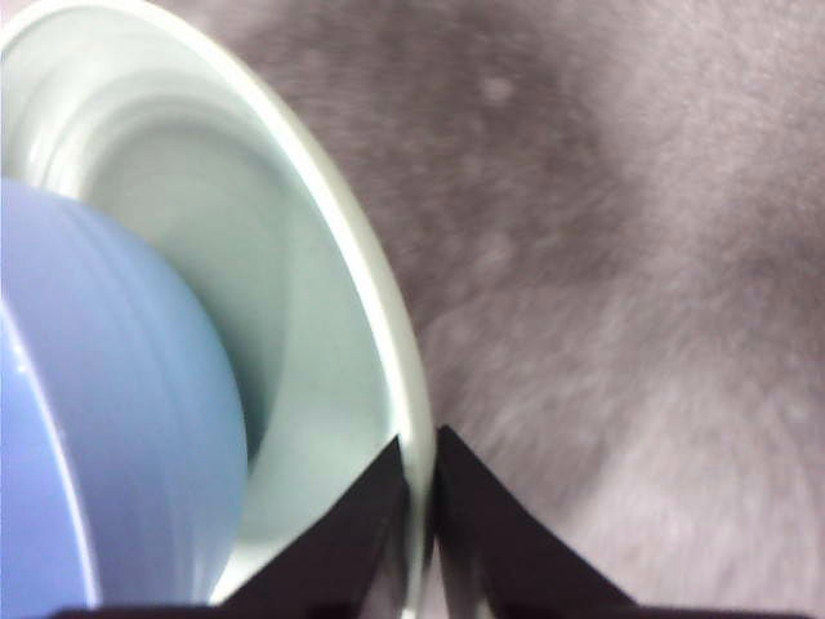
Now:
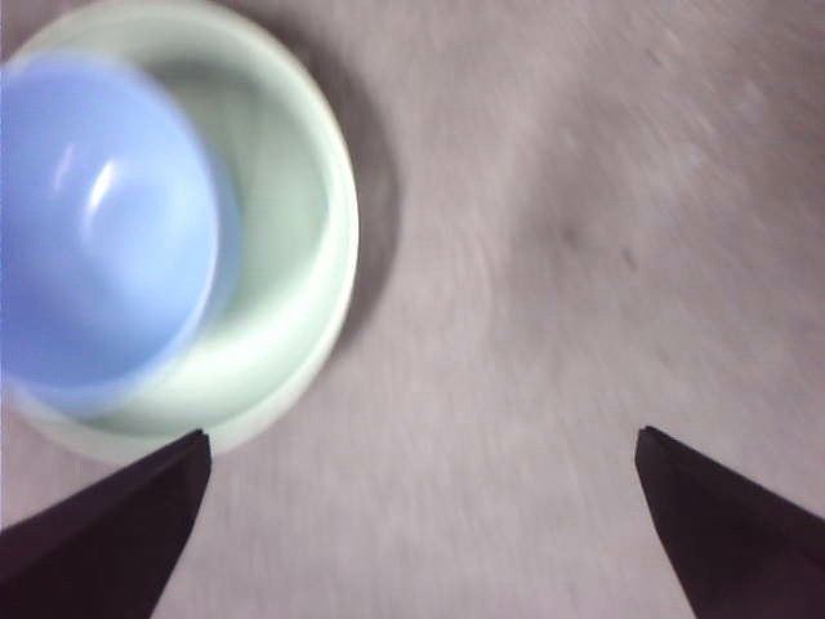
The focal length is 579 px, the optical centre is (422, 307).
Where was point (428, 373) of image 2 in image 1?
out of view
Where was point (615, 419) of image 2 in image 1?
out of view
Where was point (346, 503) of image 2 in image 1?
out of view
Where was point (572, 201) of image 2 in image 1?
out of view
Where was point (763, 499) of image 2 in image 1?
on the gripper
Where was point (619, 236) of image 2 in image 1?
out of view
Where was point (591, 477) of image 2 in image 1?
out of view
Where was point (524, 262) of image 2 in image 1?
out of view
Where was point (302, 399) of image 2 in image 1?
out of view
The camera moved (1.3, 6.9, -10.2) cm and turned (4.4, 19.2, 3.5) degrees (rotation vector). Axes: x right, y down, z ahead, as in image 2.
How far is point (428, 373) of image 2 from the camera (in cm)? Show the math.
Same point in image 1: out of view, so can't triangulate
Estimated depth ≈ 25.5 cm
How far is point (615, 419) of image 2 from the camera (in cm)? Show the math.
Same point in image 1: out of view, so can't triangulate
Estimated depth ≈ 24.4 cm
